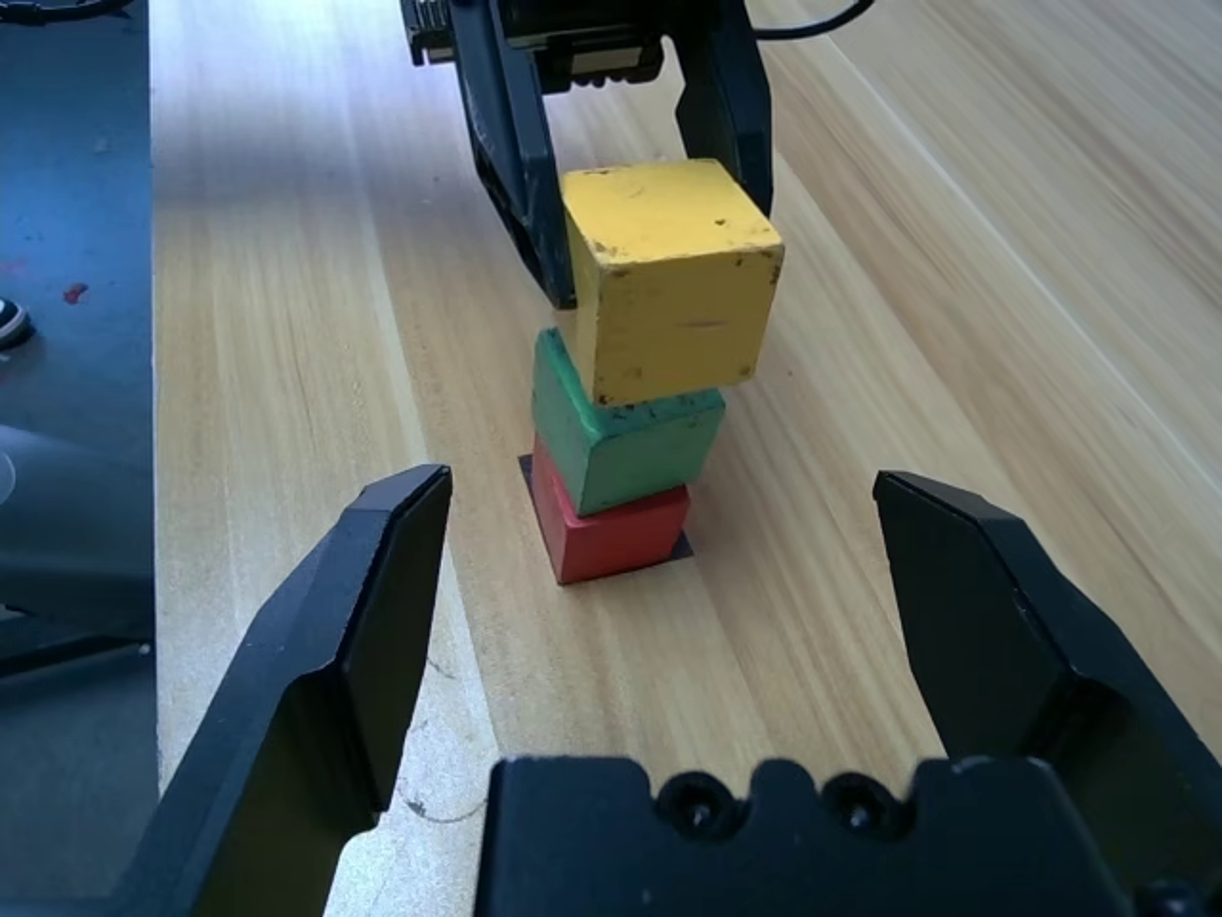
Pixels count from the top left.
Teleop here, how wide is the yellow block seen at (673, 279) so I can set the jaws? Around 4.3 cm, I'd say.
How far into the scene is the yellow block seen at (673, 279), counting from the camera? I'd estimate 15.2 cm.
